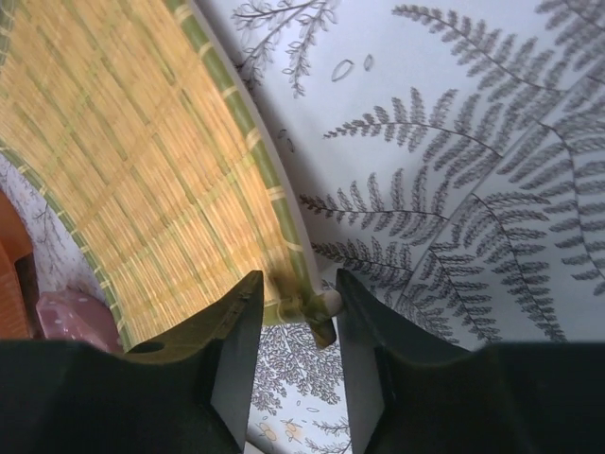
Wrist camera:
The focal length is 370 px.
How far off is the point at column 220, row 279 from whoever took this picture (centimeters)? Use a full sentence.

The depth of the point at column 220, row 279 is 17.6 cm.

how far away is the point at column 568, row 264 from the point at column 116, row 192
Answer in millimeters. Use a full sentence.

As the crow flies, the point at column 116, row 192 to the point at column 568, row 264 is 208 mm.

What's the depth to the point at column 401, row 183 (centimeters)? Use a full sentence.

The camera sees the point at column 401, row 183 at a depth of 12.0 cm.

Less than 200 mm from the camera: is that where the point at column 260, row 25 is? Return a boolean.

True

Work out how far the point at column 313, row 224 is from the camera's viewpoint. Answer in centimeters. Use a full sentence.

The point at column 313, row 224 appears at a camera distance of 14.8 cm.

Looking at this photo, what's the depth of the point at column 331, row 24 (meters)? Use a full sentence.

The z-distance from the camera to the point at column 331, row 24 is 0.111 m.

